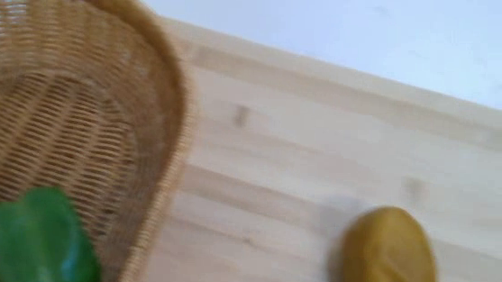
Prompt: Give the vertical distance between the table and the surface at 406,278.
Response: About 0.053 metres

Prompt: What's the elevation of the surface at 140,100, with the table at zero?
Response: About 0.017 metres

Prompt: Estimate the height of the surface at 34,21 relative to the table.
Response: About 0.038 metres

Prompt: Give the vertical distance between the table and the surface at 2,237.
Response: About 0.074 metres

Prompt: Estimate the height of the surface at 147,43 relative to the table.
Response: About 0.056 metres

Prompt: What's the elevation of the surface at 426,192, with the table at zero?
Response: About 0.000 metres

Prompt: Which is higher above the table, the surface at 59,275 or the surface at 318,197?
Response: The surface at 59,275

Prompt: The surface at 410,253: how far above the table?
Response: About 0.054 metres

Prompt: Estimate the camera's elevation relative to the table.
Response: About 0.383 metres

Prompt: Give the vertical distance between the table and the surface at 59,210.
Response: About 0.070 metres

